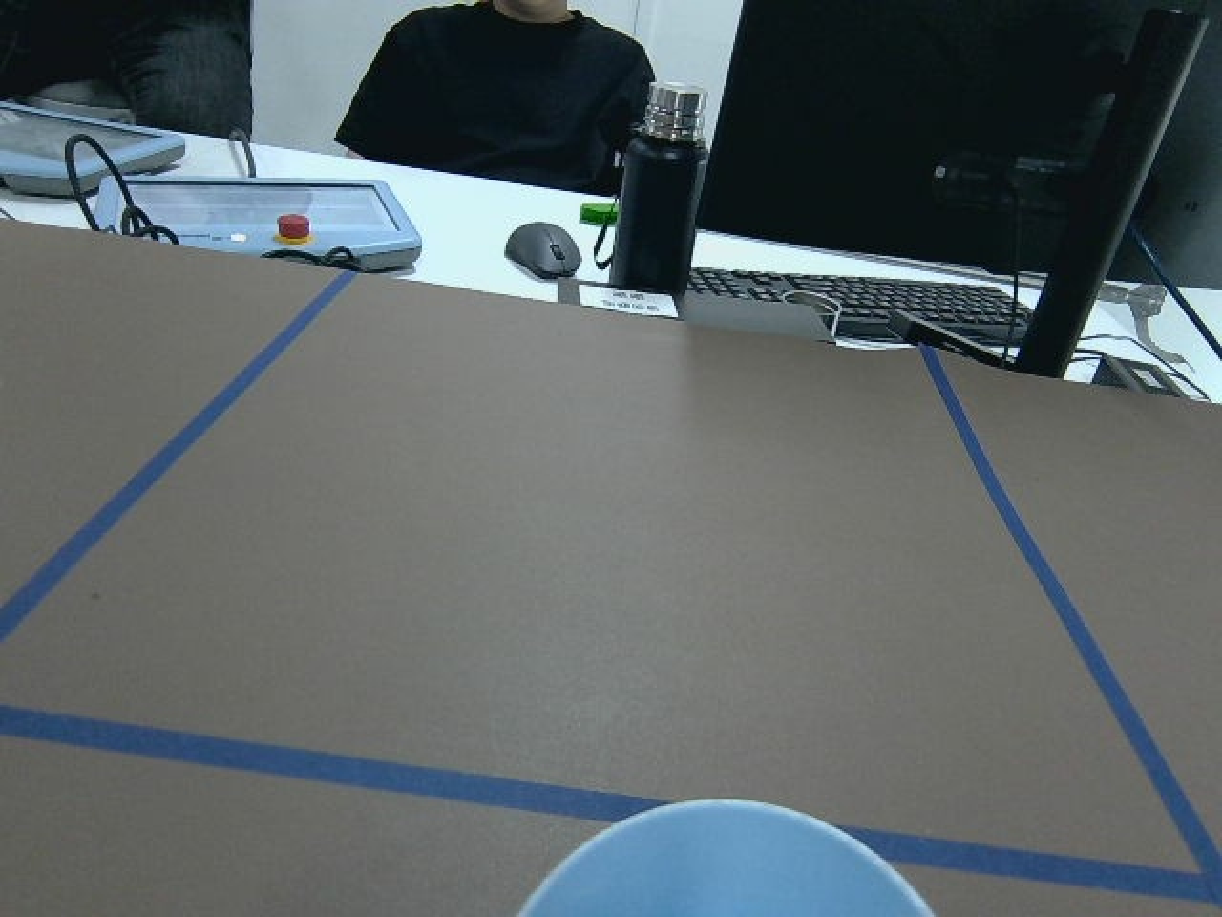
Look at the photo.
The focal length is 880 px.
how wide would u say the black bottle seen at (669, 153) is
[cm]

6.2 centimeters

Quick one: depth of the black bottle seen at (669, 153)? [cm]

69.0 centimeters

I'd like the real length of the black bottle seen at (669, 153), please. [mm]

159 millimeters

